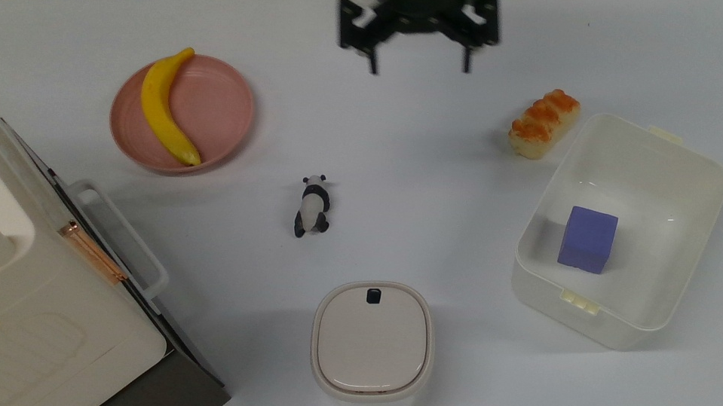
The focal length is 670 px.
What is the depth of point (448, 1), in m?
0.560
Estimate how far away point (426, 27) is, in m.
0.613
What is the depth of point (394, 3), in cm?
55.2
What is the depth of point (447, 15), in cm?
59.9
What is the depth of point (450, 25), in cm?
60.4
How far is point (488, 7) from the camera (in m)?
0.587
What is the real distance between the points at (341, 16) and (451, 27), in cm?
9.8
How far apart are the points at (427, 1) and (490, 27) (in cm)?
8.7
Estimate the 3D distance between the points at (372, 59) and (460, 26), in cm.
9.4
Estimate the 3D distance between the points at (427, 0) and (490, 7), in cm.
6.8
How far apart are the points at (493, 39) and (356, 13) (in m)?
0.128
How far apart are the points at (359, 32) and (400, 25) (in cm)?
5.5
